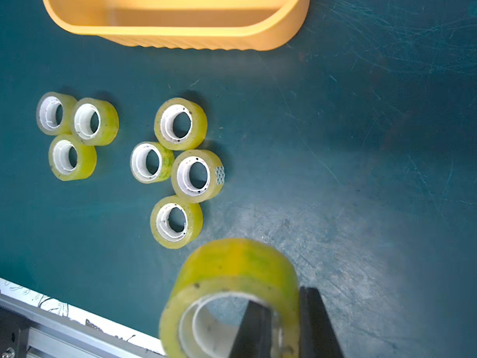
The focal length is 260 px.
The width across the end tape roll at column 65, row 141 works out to 2 in.
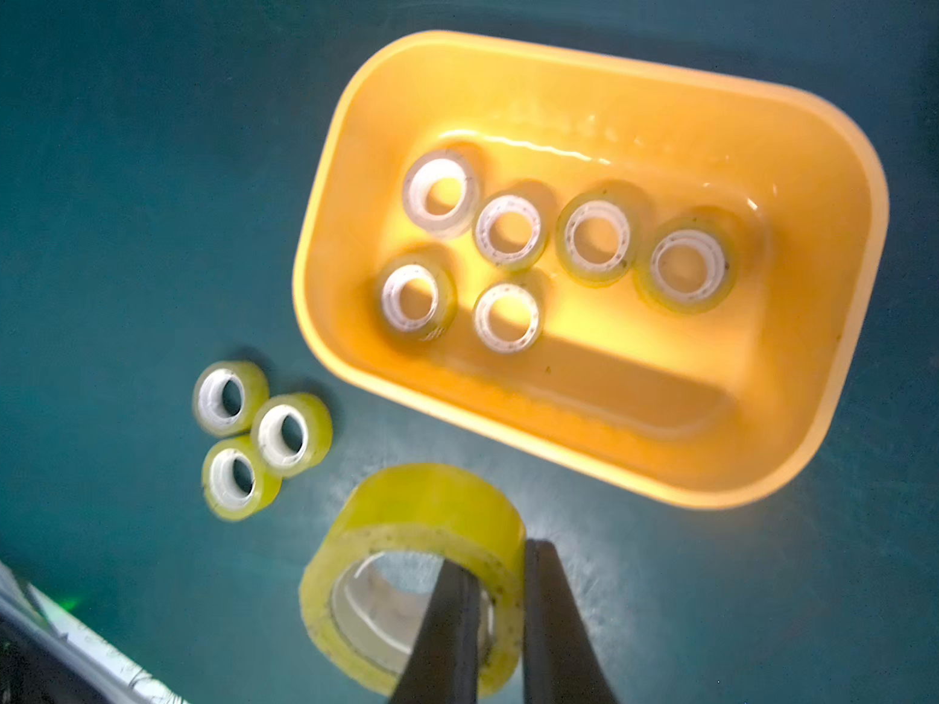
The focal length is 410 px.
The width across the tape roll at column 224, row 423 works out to 2 in.
